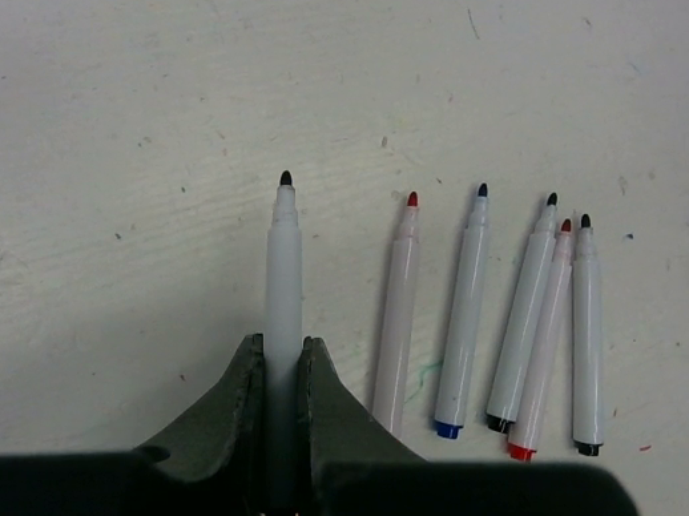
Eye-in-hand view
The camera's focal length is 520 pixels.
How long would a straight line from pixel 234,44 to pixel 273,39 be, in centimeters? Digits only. 1.3
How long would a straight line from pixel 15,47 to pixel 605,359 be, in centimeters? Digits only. 22.7
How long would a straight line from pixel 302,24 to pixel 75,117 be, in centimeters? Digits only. 7.9
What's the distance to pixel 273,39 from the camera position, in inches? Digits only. 6.7
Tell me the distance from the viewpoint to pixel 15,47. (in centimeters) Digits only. 14.7
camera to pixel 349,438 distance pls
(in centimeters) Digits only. 7.8
